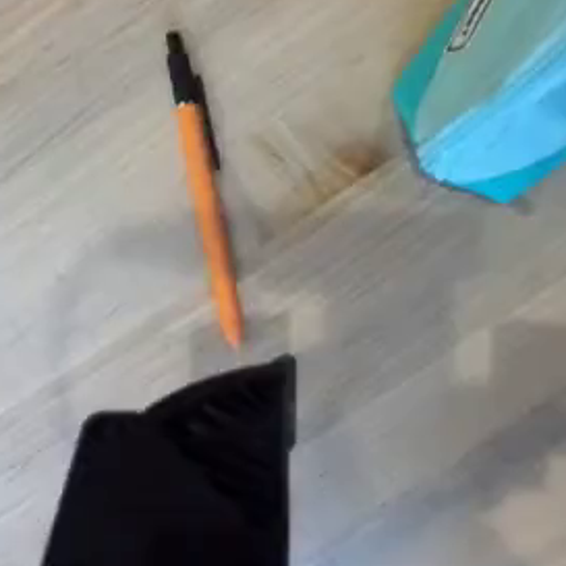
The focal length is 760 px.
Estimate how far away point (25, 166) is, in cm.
35.5
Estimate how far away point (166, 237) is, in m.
0.357
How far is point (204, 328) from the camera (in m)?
0.359
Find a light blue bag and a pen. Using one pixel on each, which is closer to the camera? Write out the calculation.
Light blue bag: pixel (544, 59), depth ≈ 26.7 cm
Pen: pixel (189, 92), depth ≈ 34.7 cm
Depths: 26.7 < 34.7
Closer to the camera: light blue bag
